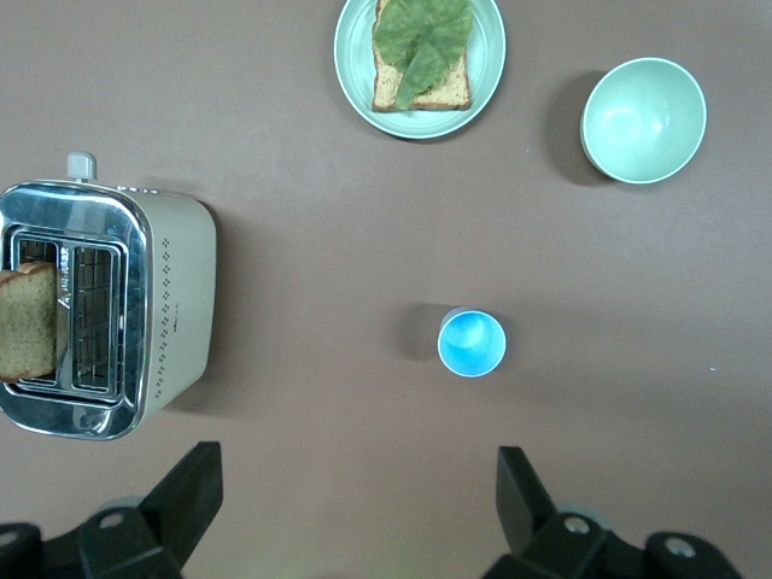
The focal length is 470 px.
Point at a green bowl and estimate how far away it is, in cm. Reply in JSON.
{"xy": [644, 120], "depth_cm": 55.5}
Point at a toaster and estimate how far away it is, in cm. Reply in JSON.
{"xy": [133, 250], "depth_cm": 43.1}
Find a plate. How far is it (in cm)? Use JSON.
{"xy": [486, 48], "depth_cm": 55.2}
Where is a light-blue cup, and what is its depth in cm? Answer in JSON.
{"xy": [473, 340], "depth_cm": 60.8}
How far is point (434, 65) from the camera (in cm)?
53.2
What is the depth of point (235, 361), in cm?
63.2
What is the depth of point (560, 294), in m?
0.605
